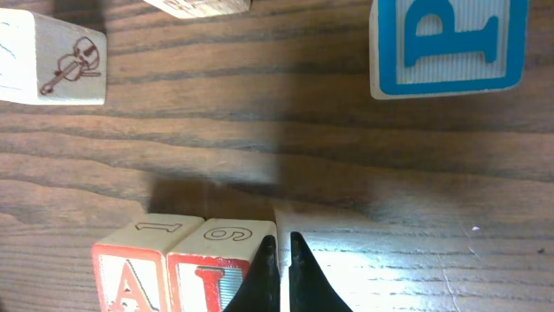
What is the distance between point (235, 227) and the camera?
110 millimetres

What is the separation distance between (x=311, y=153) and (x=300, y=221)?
2.7cm

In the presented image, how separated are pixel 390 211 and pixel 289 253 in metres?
0.045

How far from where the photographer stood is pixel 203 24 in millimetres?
108

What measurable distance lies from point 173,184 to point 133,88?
0.044 metres

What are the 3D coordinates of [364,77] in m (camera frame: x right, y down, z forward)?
(0.030, -0.027, 0.098)

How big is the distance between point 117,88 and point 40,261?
0.347 ft

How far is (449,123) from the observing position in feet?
0.309

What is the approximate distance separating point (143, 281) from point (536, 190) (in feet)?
0.430

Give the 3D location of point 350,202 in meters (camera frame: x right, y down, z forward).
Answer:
(0.027, 0.017, 0.106)

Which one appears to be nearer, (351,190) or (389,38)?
(389,38)

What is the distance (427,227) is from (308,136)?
53 millimetres

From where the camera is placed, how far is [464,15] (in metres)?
0.063

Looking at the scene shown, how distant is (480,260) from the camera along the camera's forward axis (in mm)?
98

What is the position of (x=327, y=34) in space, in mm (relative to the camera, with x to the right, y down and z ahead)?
(18, -42, 98)

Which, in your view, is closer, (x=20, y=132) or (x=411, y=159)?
(x=411, y=159)

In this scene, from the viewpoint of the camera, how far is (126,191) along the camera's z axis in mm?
129

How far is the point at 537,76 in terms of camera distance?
0.086 metres

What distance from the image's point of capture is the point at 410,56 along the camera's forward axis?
0.066m

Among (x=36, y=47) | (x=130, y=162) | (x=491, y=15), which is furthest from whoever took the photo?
(x=130, y=162)

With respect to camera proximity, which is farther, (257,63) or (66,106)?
(66,106)

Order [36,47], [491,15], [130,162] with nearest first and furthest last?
[491,15] → [36,47] → [130,162]

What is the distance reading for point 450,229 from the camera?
3.91 inches
